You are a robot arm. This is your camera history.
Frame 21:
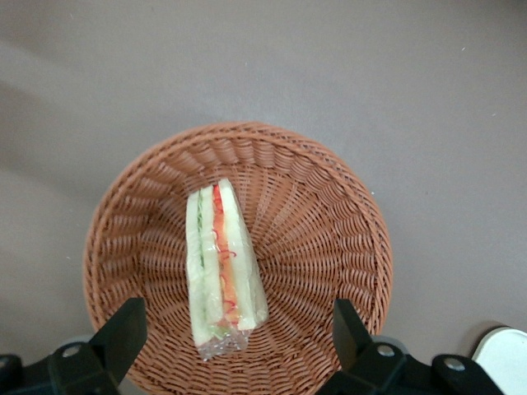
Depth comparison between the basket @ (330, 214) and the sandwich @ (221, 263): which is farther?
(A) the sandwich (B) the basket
B

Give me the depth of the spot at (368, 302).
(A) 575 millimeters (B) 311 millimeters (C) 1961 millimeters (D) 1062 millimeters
B

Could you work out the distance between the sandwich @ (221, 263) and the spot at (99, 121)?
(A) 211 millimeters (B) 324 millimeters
A

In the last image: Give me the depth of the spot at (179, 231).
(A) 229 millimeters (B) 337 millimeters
B

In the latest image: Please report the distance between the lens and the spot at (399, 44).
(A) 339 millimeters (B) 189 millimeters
A

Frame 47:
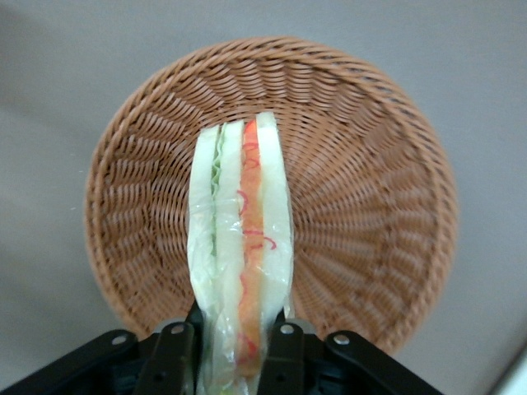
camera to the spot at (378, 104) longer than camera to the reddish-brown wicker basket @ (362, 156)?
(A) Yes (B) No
B

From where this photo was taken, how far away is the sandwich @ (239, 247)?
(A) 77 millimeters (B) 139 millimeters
B

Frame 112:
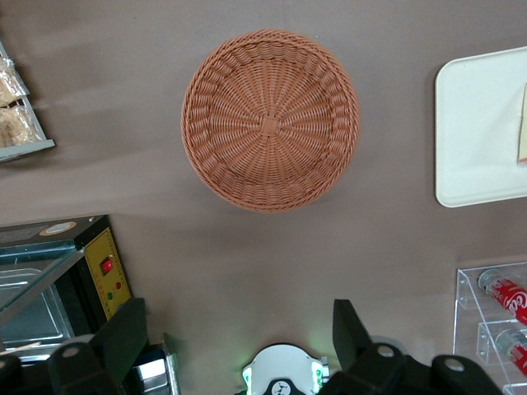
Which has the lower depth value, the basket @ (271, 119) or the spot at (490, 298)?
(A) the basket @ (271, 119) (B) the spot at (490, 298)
A

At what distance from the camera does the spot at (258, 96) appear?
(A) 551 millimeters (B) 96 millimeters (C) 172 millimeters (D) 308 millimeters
A

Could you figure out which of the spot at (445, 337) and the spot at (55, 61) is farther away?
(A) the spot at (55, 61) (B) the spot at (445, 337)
B

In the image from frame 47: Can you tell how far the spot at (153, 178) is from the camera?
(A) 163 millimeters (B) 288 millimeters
B

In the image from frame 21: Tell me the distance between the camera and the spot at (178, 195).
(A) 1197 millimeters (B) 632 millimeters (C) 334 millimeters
C

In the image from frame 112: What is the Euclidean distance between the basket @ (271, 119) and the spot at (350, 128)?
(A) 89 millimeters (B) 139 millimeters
B

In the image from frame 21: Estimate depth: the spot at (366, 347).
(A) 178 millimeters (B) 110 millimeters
B

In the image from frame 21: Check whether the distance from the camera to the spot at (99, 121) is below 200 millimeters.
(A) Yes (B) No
B

